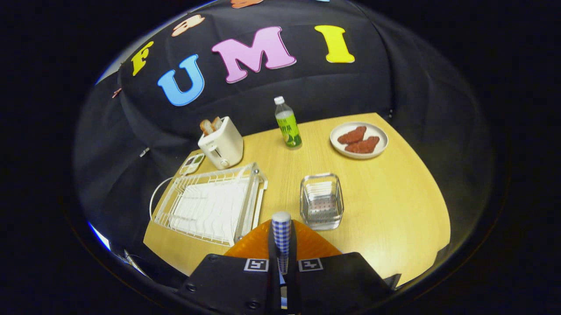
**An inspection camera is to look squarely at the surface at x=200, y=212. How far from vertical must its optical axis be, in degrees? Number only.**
1

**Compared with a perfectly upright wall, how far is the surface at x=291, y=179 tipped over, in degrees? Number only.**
90

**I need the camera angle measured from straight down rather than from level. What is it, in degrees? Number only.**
51

